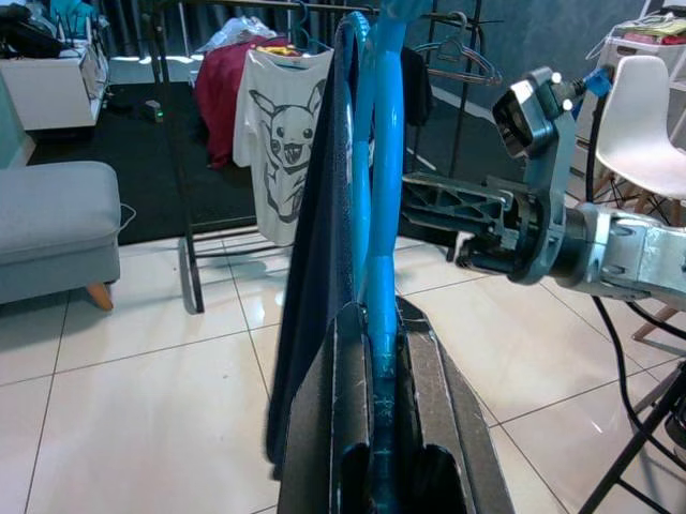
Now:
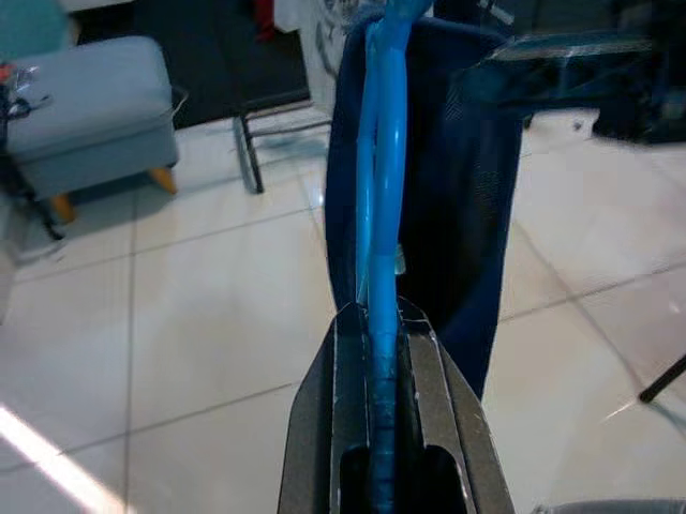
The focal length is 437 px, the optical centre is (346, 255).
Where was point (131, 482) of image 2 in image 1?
out of view
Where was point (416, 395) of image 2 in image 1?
on the gripper
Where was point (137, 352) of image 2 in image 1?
[39, 490]
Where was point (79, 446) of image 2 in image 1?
out of view
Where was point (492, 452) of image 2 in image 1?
on the gripper
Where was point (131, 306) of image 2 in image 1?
[41, 434]
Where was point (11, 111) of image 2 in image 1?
out of view
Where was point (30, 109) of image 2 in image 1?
out of view
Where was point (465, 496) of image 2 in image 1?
on the gripper
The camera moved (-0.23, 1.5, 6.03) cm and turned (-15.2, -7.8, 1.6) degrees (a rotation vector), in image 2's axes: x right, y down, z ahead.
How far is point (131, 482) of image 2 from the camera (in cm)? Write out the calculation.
Match in image 1: out of view, so can't triangulate
Depth ≈ 85.3 cm
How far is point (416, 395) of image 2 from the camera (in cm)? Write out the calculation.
Match in image 1: it moves with the camera, so can't triangulate
Depth ≈ 7.1 cm
